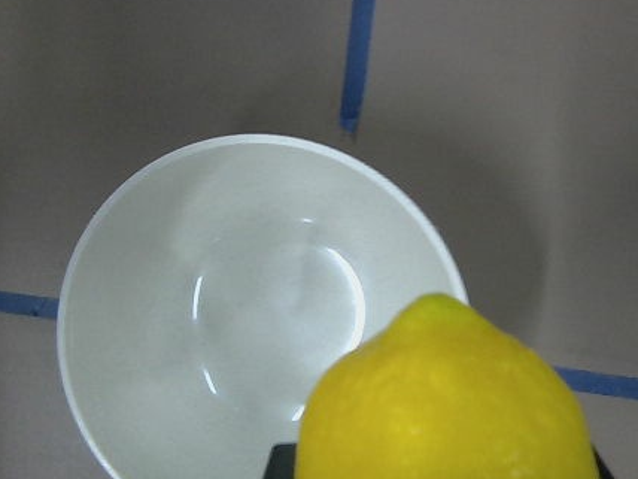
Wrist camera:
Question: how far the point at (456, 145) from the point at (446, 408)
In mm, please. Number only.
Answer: 200

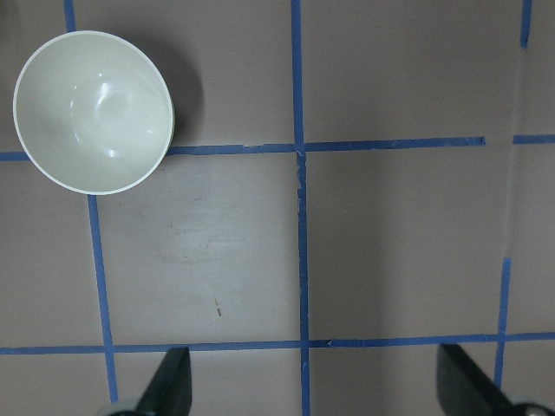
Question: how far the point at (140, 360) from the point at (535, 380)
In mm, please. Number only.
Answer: 494

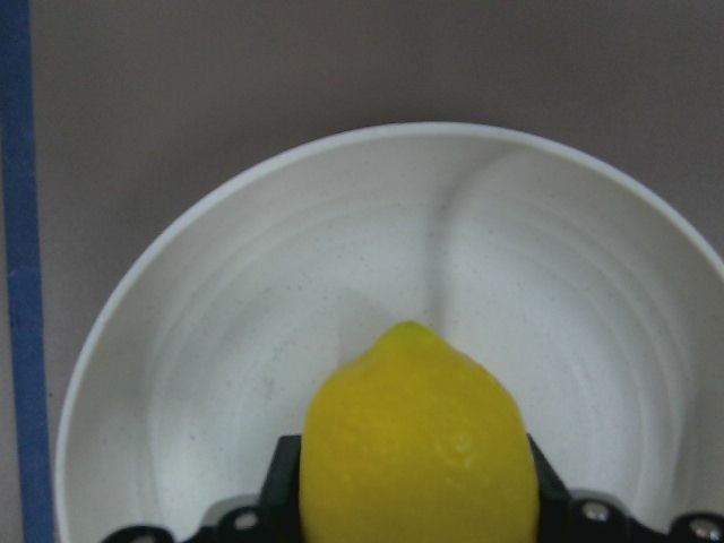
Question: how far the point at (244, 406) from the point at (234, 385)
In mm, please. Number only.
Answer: 8

